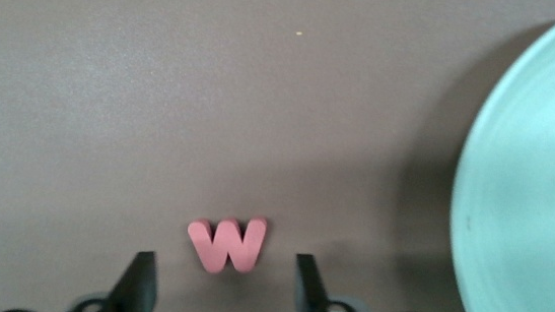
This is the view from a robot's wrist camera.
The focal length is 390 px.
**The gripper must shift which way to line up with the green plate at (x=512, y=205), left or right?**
right

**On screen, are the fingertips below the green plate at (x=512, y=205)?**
yes

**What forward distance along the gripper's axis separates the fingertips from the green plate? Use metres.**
0.010m

